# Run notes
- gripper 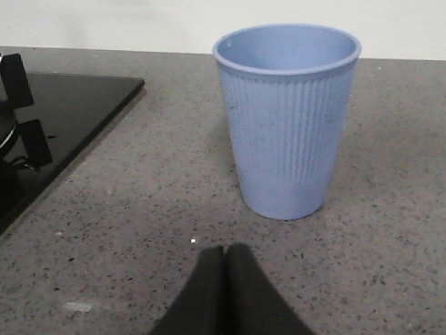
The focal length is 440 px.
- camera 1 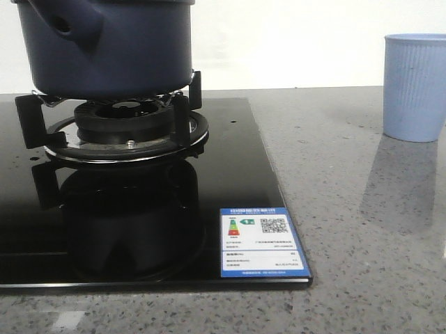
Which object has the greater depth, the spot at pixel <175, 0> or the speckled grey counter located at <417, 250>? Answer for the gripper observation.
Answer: The spot at pixel <175, 0>.
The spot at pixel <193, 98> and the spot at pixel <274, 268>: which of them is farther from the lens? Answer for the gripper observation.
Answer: The spot at pixel <193, 98>.
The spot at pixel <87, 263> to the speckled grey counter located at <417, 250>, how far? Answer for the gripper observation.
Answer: 7.5 in.
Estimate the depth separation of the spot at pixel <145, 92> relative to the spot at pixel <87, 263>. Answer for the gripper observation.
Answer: 7.9 in.
